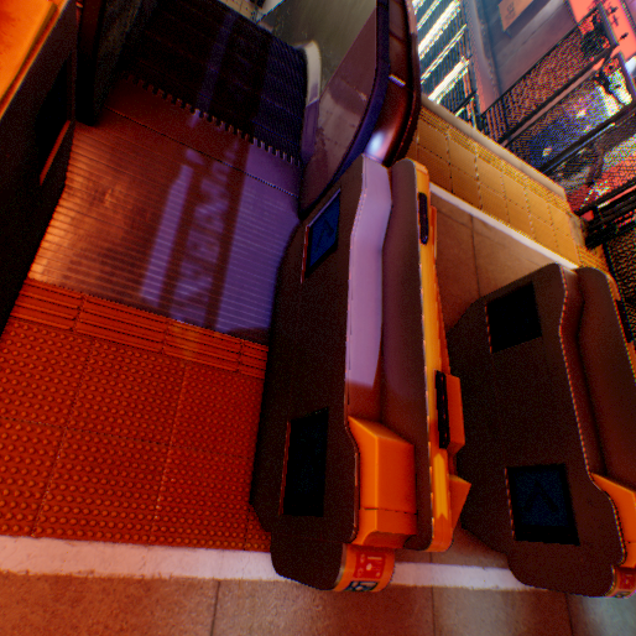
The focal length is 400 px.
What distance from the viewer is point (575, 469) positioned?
245 centimetres

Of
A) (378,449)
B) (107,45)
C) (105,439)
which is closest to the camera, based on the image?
(378,449)

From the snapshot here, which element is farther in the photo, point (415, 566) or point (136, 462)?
point (415, 566)

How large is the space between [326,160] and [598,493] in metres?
2.82

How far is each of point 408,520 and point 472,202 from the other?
434 cm

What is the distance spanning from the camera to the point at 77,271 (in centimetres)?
223

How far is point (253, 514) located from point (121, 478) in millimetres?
761

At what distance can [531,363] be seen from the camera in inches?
115

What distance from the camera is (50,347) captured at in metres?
2.00

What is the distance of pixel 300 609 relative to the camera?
84.2 inches

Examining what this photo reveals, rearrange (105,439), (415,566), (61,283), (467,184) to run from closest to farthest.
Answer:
(105,439)
(61,283)
(415,566)
(467,184)

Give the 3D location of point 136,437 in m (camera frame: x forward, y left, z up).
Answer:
(2.05, 0.99, -0.65)

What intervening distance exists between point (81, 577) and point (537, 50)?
2825cm

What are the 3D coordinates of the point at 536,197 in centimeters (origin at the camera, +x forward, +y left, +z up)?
(590, -303, 166)

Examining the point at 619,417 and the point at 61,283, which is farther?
the point at 619,417

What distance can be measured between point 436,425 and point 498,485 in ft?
5.66

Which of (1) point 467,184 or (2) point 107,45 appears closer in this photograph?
(2) point 107,45

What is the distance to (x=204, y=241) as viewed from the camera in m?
2.75

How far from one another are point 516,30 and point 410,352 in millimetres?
29653

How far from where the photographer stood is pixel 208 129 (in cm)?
315

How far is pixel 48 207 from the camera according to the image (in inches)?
83.1

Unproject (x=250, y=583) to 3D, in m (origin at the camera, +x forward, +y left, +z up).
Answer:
(2.06, 0.37, -1.47)

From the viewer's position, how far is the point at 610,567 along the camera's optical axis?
2.14 metres
